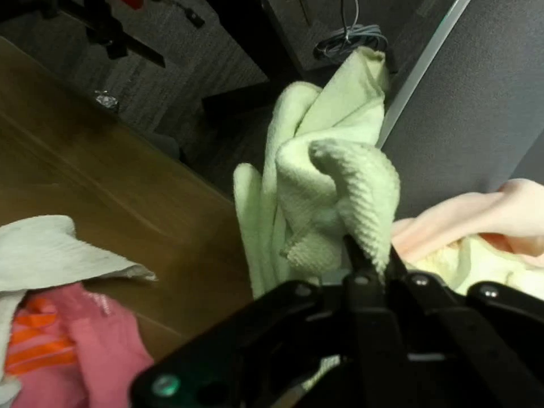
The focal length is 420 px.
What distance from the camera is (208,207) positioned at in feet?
2.203

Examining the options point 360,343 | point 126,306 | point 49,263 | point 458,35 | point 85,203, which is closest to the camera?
point 360,343

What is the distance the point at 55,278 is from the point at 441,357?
14.54 inches

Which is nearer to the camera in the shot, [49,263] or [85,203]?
[49,263]

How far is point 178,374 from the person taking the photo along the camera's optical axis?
88 millimetres

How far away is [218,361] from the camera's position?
9.2 cm

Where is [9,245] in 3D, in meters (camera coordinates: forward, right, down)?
(0.390, -0.238, 0.037)

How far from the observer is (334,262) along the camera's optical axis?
0.522 feet

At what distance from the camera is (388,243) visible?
0.483 ft

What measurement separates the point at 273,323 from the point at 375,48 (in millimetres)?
796

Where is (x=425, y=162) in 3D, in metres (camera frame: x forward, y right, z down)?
(0.278, 0.104, -0.028)

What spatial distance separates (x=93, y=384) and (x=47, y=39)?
154.0 centimetres

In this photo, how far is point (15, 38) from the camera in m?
1.571

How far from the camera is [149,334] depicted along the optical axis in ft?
1.338

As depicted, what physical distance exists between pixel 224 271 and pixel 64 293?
0.880ft

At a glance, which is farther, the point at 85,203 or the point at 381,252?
the point at 85,203

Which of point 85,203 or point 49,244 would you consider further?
point 85,203

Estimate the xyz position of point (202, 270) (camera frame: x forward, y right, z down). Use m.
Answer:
(0.599, -0.099, 0.095)

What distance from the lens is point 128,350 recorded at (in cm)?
39.1

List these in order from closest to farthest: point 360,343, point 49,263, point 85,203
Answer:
point 360,343, point 49,263, point 85,203

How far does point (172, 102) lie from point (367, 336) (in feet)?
4.785

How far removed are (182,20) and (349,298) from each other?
1.497 m

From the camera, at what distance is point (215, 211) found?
2.197 ft
